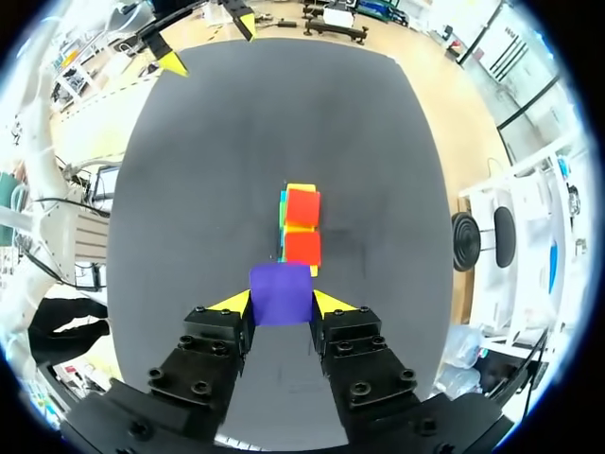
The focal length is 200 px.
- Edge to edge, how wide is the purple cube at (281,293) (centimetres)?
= 3.3
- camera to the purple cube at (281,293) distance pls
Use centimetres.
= 10.2
